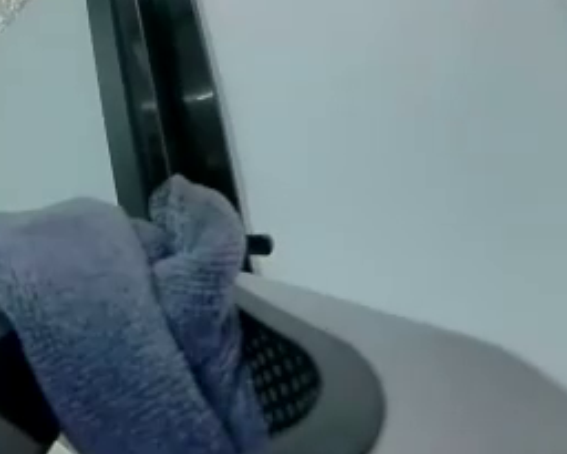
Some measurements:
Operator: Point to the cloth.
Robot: (116, 337)
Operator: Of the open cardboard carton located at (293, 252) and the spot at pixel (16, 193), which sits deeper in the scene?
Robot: no open cardboard carton in this image
